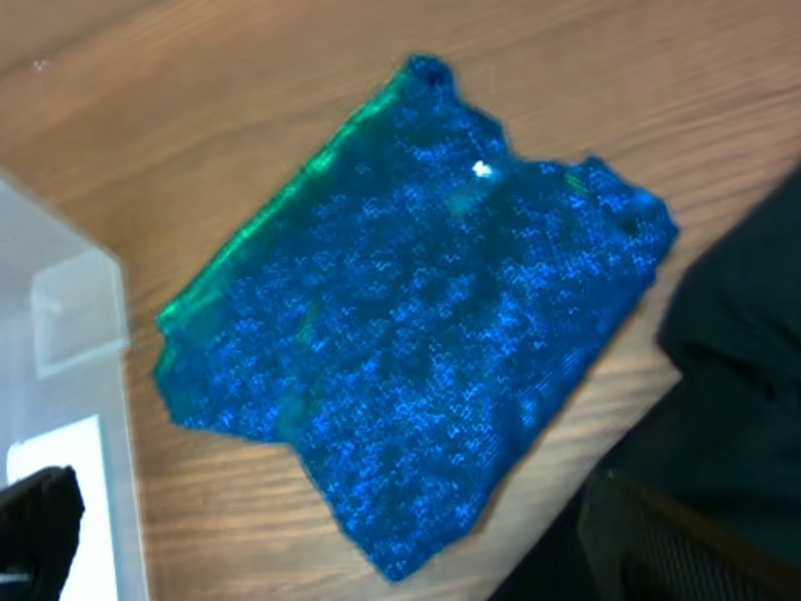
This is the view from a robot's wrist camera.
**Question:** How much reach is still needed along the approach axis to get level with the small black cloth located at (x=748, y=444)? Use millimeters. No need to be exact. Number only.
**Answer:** 115

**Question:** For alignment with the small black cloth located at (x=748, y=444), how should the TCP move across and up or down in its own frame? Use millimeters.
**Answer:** right: 181 / down: 83

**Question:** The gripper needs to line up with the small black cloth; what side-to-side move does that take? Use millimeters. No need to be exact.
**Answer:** right: 181

